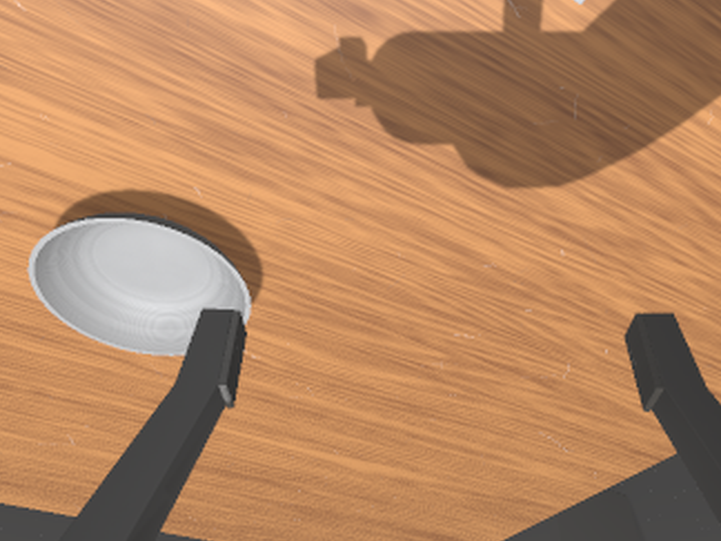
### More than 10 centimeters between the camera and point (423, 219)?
yes

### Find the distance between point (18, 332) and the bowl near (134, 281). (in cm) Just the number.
11.0

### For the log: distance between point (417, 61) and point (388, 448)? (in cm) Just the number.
36.7

